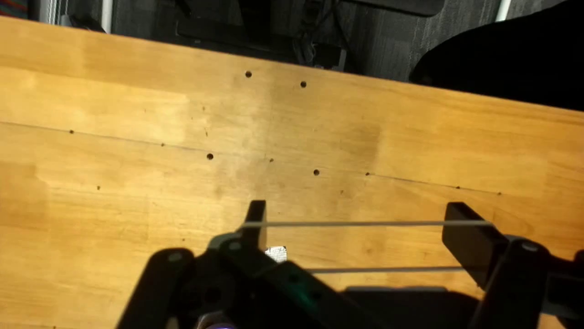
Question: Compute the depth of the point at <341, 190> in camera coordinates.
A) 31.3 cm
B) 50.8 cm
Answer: B

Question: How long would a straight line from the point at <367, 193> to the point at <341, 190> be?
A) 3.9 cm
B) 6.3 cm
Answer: A

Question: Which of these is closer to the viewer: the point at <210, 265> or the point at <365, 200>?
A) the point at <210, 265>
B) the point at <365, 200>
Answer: A

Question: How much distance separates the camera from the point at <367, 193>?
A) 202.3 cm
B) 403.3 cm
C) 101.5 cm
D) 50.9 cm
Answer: D

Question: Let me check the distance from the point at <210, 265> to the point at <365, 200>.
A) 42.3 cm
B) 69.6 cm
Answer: A

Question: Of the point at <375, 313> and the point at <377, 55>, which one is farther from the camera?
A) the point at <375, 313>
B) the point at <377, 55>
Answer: B

